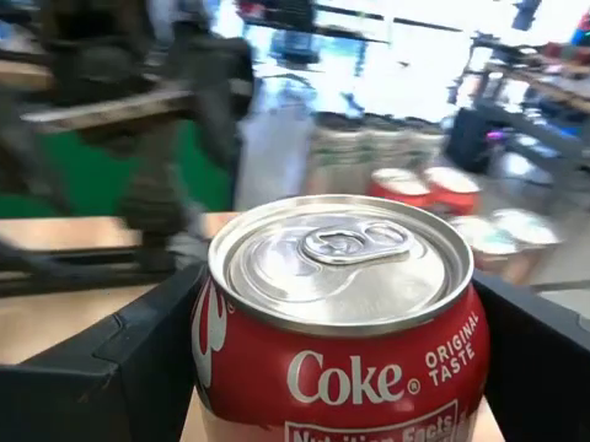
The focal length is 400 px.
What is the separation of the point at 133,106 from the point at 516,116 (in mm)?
3458

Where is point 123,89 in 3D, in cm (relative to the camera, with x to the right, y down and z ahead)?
(-10.0, -7.7, 23.4)

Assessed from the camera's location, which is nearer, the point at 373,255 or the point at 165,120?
the point at 373,255

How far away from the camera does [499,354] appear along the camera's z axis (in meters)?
0.08

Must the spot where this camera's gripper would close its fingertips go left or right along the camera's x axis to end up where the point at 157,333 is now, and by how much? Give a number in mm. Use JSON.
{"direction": "left", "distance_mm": 37}

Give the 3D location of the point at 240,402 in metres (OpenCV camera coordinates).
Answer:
(-0.010, 0.034, 0.075)

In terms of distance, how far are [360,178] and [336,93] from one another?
3.94 m

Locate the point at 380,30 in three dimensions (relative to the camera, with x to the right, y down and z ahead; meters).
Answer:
(0.898, -1.999, 4.114)

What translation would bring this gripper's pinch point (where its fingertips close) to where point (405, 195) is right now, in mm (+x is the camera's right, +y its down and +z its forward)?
(94, -42, 277)

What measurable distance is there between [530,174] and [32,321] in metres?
3.79

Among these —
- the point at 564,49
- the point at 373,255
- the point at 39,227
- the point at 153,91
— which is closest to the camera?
the point at 373,255

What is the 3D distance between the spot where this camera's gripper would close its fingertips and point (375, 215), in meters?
0.02

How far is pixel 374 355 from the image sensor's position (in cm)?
7.1

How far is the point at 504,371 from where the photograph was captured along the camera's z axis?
0.268 ft

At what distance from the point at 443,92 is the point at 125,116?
4.68 meters

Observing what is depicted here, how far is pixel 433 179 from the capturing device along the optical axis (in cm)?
42.4

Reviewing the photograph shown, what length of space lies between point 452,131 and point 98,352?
3.75 meters

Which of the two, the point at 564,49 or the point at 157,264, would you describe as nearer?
the point at 157,264

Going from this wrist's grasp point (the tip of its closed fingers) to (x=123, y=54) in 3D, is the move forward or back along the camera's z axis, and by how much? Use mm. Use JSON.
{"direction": "forward", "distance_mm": 126}

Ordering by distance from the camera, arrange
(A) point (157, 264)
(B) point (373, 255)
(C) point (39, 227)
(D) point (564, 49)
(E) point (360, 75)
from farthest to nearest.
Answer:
(E) point (360, 75)
(D) point (564, 49)
(C) point (39, 227)
(A) point (157, 264)
(B) point (373, 255)

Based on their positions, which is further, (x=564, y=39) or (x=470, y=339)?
(x=564, y=39)

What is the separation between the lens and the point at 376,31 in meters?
4.10

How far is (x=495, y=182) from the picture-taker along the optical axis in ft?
10.75

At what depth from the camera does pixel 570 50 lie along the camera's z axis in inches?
109.91

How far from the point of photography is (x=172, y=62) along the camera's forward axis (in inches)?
9.72

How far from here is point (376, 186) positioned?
400mm

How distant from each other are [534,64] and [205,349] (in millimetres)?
3735
